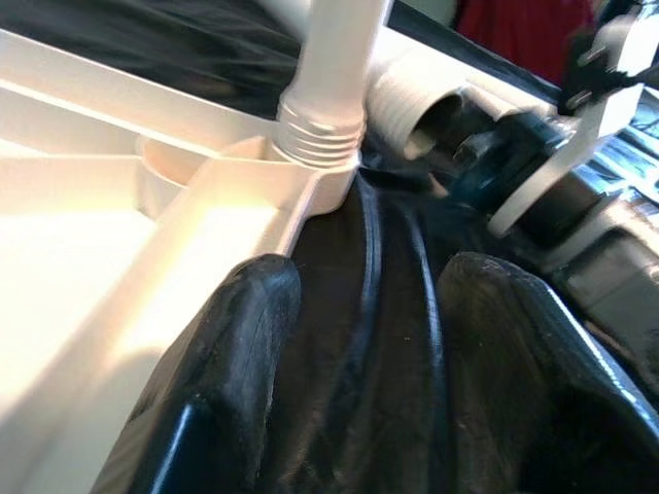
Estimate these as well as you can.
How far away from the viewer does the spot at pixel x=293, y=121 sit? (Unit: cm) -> About 19.6 centimetres.
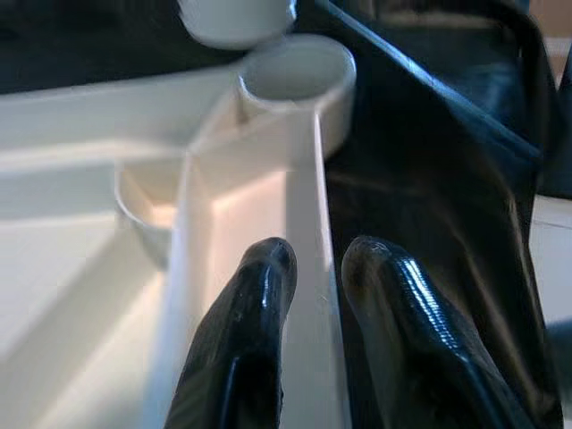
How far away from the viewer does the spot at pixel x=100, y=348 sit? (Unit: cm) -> About 13.7 centimetres.
